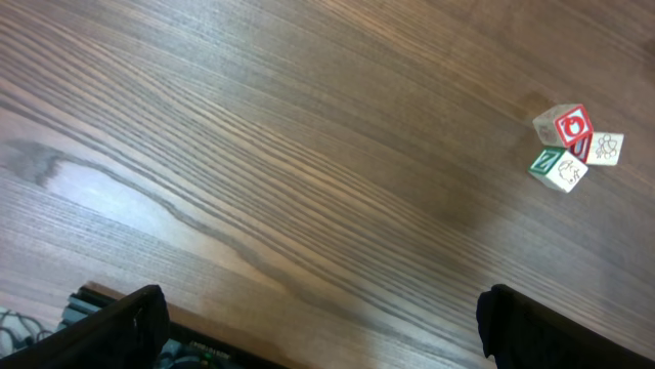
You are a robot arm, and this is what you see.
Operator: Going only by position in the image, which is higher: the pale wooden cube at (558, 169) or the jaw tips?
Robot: The pale wooden cube at (558, 169) is higher in the image.
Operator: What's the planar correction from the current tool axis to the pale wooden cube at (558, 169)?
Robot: Shift 21.5 centimeters to the right and 5.0 centimeters down.
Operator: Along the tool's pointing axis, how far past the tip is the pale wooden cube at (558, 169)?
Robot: Roughly 21.3 centimeters.
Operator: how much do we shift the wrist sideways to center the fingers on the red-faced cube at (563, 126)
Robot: It comes to 21.4 centimeters to the right.
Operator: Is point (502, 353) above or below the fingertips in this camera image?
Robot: Point (502, 353) appears below the fingertips in the camera image.
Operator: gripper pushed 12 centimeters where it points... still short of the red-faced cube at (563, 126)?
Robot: yes
